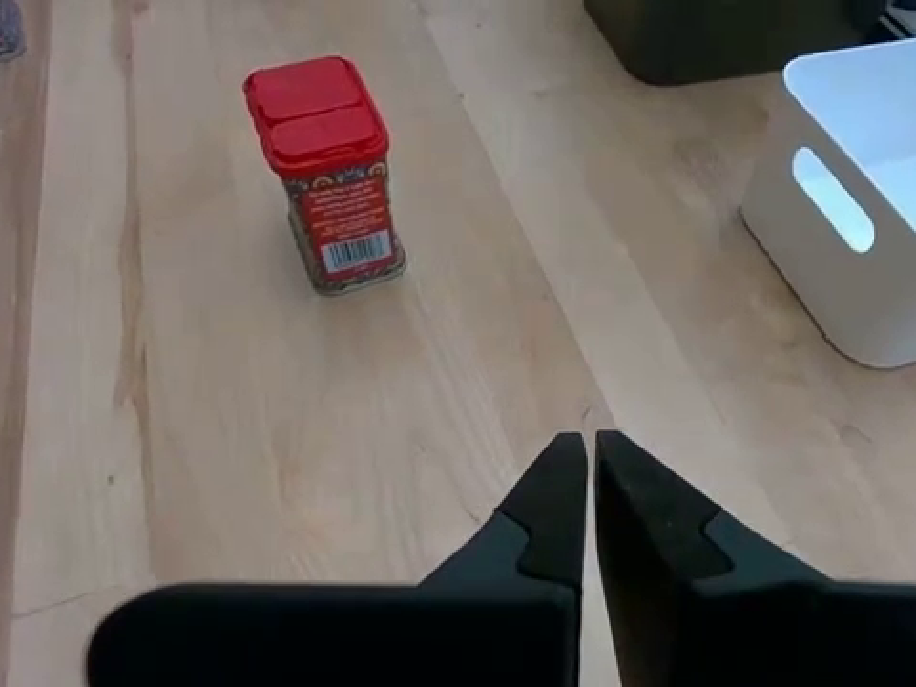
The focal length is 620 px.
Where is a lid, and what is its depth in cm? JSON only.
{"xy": [321, 130], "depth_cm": 24.1}
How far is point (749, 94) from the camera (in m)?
0.411
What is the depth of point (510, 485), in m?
0.253
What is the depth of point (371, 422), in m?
0.264
